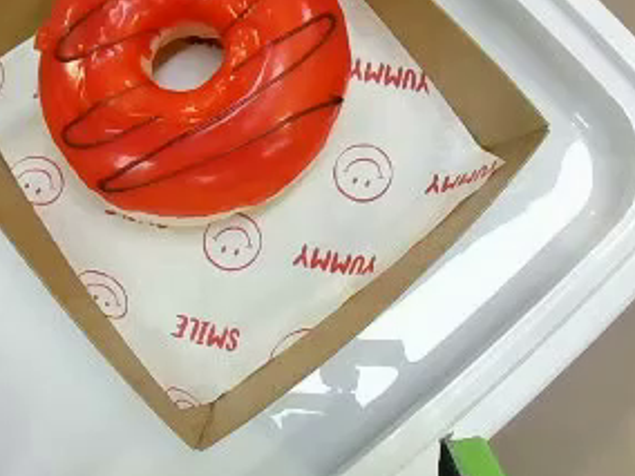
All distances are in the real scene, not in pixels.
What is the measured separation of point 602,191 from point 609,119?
0.071 ft

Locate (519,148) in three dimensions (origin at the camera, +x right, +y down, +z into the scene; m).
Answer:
(0.059, -0.025, 0.228)

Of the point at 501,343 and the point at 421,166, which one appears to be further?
the point at 421,166

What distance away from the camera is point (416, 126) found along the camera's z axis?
0.247 metres

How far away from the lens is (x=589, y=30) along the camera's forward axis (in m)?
0.230

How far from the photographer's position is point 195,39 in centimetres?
23.9

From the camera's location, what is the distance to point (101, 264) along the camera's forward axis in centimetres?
24.3

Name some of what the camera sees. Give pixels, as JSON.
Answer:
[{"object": "red-iced donut", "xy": [193, 65]}]

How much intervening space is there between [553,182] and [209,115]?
107 mm

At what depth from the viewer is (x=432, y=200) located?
24.5 centimetres

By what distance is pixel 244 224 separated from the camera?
0.244 meters

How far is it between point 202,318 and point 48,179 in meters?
0.067

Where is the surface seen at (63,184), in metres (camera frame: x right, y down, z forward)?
(-0.080, -0.017, 0.246)

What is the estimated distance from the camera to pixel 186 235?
24.4cm

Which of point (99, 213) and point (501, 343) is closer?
point (501, 343)

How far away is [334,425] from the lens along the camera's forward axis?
235mm

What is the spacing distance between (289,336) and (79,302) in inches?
2.46

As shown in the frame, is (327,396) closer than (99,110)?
No
